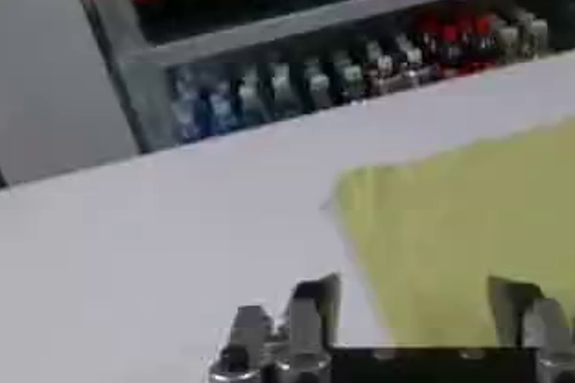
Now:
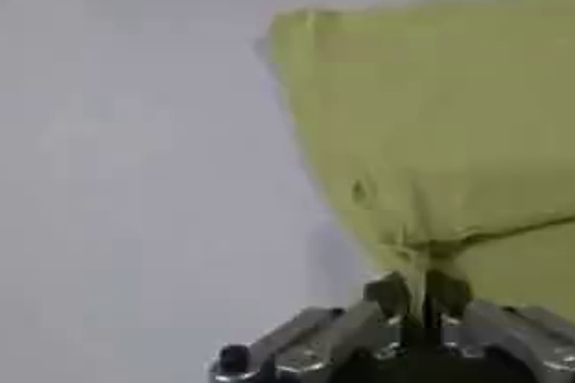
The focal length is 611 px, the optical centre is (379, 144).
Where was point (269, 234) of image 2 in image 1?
out of view
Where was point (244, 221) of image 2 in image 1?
out of view
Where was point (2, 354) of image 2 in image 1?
out of view
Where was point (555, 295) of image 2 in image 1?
out of view
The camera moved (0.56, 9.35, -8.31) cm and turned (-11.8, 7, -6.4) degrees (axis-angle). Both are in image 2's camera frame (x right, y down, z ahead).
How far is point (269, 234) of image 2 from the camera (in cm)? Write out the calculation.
Same point in image 1: out of view, so can't triangulate
Estimated depth ~ 27.0 cm
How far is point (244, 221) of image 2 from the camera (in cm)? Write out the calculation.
Same point in image 1: out of view, so can't triangulate
Estimated depth ~ 27.6 cm
